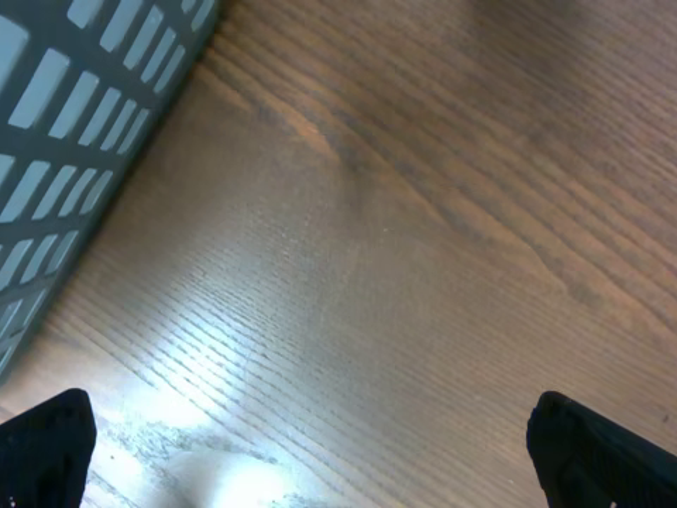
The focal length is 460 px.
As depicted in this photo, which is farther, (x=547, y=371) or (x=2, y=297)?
(x=547, y=371)

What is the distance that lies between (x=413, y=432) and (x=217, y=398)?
12.7cm

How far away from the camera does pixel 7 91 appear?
121 mm

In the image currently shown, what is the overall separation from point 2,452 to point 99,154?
0.162 meters

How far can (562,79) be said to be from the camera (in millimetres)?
283

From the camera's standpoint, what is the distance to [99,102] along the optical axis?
0.564 feet

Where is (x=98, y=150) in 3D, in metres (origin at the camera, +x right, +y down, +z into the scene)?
(-0.107, -0.046, 0.196)

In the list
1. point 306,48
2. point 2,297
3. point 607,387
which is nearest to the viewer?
point 2,297

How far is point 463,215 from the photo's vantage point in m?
0.286

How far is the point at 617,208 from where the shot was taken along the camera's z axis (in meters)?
0.289

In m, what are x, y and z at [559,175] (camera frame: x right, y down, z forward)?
(0.133, -0.048, 0.287)

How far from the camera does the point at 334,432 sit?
0.292 meters

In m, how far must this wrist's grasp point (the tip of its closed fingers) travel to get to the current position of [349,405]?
0.206

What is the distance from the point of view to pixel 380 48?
27.7 cm

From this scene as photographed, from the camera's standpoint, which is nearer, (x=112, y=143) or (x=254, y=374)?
(x=112, y=143)

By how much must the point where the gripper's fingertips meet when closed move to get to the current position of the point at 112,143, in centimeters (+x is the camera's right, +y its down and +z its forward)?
(-9.9, -8.6, 11.2)

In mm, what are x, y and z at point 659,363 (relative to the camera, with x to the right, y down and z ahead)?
(199, 68, 296)

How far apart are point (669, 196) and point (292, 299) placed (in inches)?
9.37

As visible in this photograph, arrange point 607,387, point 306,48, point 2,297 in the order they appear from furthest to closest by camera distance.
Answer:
point 607,387 → point 306,48 → point 2,297

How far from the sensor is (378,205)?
0.930 feet

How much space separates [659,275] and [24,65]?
339 millimetres

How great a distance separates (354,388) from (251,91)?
195 millimetres

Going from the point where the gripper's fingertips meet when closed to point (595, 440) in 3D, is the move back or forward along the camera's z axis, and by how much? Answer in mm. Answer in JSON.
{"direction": "back", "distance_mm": 18}

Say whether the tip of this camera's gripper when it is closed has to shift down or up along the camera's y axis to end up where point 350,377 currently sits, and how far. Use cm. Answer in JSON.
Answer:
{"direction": "down", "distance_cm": 4.4}

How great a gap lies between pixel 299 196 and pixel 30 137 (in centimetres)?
15.9

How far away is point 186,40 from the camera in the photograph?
0.725 ft

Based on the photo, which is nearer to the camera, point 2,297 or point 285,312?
point 2,297
